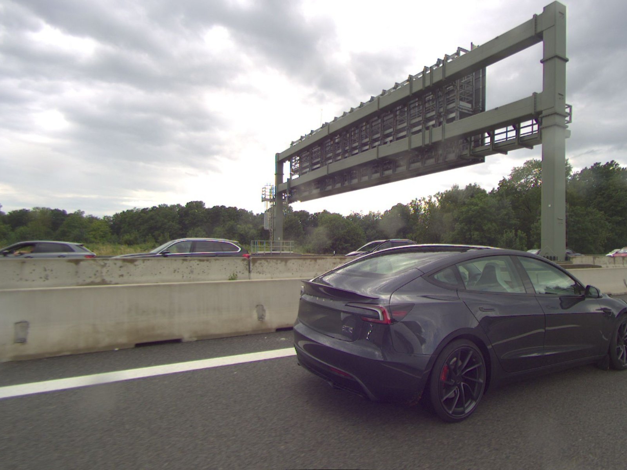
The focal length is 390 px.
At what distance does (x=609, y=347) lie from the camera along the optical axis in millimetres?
5447

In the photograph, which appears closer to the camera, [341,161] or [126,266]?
[126,266]

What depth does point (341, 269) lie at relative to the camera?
2.92 metres

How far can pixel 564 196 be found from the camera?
1334 centimetres

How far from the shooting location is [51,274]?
28.4 ft

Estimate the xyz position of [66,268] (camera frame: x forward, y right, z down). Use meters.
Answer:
(8.80, -5.43, 0.72)

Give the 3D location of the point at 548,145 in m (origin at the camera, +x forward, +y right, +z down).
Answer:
(13.76, 8.60, -3.14)

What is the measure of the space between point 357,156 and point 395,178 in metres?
2.79

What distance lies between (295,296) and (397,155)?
20.5 meters

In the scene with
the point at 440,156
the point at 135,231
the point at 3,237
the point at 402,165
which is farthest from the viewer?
the point at 135,231

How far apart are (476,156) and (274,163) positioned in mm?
22858

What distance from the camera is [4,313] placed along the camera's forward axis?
4742 millimetres

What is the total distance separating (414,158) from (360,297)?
22.0 metres

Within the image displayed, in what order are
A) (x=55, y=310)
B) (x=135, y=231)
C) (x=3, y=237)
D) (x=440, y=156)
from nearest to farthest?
(x=55, y=310) < (x=440, y=156) < (x=3, y=237) < (x=135, y=231)

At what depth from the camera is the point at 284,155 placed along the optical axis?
36111mm

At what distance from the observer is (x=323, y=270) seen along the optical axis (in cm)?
309

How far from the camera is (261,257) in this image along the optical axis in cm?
1095

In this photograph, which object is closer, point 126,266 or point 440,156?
point 126,266

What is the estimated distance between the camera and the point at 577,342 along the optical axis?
5.68 metres

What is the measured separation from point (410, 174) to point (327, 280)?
850 inches

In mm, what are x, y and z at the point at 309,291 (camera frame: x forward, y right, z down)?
(3821, -34, 539)

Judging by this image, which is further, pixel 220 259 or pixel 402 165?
pixel 402 165

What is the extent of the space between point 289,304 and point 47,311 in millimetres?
3368
